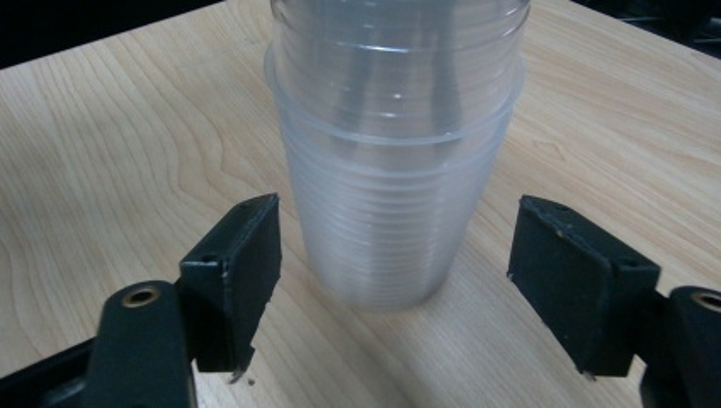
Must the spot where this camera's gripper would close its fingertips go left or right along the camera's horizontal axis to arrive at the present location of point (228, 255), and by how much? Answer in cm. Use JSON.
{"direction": "left", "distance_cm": 3.3}

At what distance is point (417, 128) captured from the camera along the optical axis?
8.9cm

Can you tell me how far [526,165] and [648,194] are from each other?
0.218ft

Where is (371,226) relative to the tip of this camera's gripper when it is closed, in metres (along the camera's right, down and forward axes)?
(-0.005, 0.001, 0.002)

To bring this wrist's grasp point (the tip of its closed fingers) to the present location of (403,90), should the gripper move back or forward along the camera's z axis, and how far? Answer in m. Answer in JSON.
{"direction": "back", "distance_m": 0.028}

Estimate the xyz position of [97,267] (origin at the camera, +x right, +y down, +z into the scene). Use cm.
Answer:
(-12.5, 3.1, 17.5)

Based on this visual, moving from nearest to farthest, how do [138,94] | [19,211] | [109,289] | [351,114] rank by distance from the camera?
[351,114] → [109,289] → [19,211] → [138,94]

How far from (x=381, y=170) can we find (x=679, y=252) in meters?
0.179

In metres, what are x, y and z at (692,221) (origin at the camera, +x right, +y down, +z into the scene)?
(0.175, 0.010, 0.193)

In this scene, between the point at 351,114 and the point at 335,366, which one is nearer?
the point at 351,114

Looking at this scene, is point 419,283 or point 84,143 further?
point 84,143

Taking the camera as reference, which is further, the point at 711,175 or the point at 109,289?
the point at 711,175

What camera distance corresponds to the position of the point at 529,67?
281 millimetres

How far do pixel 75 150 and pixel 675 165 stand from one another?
0.362m

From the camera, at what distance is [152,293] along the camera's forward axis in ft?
0.219

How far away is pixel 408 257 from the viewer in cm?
13.0

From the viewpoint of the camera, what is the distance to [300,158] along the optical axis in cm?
11.7

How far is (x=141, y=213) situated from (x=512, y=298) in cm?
19.1

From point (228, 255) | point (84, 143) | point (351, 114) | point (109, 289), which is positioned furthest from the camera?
point (84, 143)

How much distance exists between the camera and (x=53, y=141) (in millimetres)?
229

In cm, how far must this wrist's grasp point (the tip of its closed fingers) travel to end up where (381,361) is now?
6.9

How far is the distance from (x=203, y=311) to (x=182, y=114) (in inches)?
8.37

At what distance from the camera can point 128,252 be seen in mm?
180

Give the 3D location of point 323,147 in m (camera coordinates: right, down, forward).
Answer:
(-0.010, -0.016, 0.103)

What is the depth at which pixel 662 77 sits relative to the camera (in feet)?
0.896

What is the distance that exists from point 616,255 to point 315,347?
0.117 metres

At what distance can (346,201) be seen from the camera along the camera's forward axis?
4.31 inches
